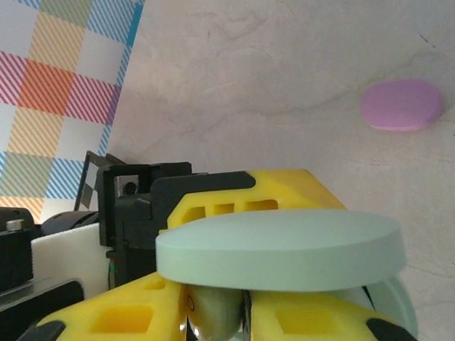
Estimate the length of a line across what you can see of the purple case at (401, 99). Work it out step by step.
Actual span ≈ 4.3 cm
Edges: (401, 79), (401, 131)
Span in the image = 131 − 79 = 52 px
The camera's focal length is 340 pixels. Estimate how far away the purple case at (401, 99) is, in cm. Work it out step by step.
Distance from the camera = focal length × actual span ÷ span in the image = 340 × 4.3 ÷ 52 = 28.1 cm
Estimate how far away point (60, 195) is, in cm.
71.4
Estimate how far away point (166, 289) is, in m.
0.08
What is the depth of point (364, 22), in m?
0.33
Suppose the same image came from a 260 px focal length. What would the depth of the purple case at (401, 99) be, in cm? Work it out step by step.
Distance from the camera = focal length × actual span ÷ span in the image = 260 × 4.3 ÷ 52 = 21.5 cm
